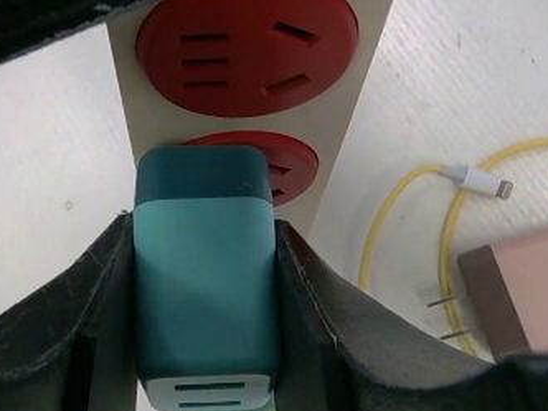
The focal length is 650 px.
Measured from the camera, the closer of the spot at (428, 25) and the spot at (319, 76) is the spot at (319, 76).
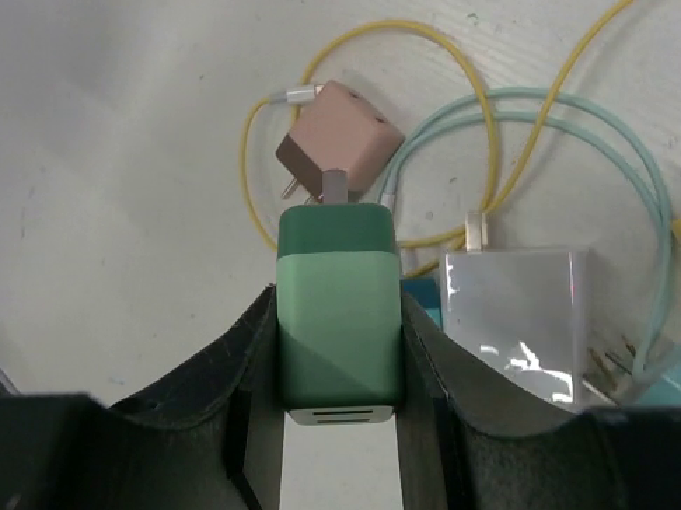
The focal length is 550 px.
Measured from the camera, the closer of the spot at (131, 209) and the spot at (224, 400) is the spot at (224, 400).
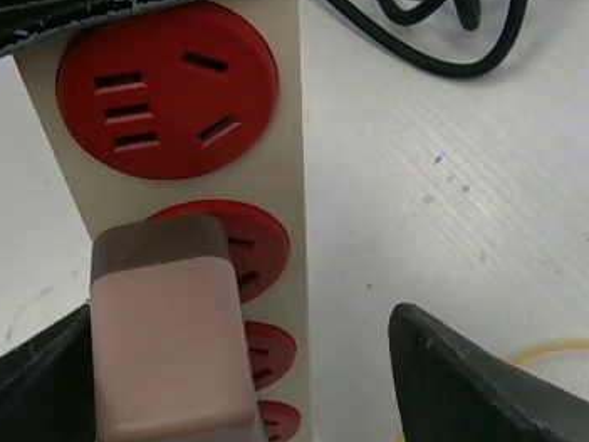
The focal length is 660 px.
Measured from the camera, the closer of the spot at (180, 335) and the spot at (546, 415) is the spot at (546, 415).
